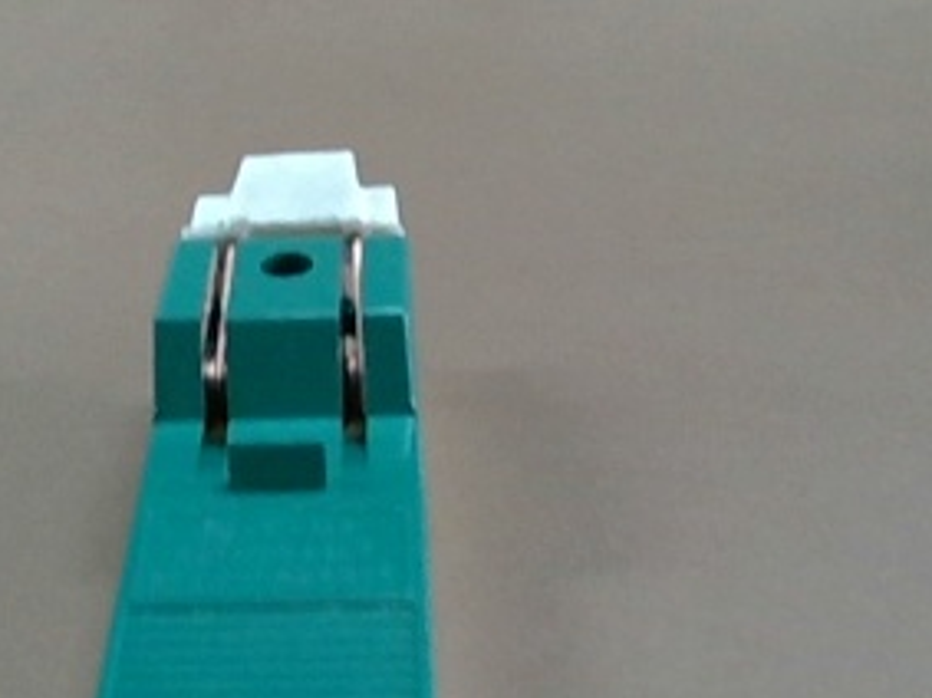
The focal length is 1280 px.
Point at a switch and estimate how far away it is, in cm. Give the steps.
Location: (271, 604)
Edges: (130, 533), (429, 533)
Apparent size = 429 − 130 = 299 px
Physical size ≈ 4.3 cm
Depth = focal length × physical size ÷ apparent size = 1280 × 4.3 ÷ 299 = 18.4 cm
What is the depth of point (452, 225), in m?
0.328
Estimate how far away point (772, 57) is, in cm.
42.3
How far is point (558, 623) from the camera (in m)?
0.212
